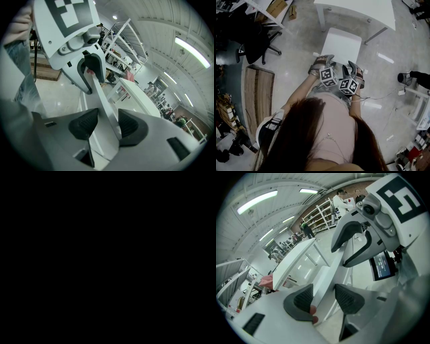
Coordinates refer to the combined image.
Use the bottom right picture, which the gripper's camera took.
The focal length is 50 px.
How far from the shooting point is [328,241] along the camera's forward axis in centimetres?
222.0

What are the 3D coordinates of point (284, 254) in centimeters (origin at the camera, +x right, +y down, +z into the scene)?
(-438.0, -43.5, 478.0)

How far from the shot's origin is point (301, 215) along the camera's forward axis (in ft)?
12.486

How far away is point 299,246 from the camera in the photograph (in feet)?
2.530

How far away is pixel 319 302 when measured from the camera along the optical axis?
0.084 metres

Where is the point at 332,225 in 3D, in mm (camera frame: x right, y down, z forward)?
(746, -2624, 3502)

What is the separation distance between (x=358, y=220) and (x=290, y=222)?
7.412 metres

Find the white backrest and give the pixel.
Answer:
(330, 273)

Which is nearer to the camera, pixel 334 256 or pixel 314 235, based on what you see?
pixel 334 256

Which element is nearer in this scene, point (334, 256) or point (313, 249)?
point (334, 256)

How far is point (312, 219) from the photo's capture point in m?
3.957

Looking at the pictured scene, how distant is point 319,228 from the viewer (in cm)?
418.2

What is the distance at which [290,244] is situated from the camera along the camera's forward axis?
4558 mm

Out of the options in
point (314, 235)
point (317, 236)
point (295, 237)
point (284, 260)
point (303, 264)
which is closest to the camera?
point (284, 260)

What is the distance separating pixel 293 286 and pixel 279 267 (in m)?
1.028

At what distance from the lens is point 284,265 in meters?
0.576

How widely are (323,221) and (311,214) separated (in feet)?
4.542

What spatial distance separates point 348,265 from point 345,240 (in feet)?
0.237
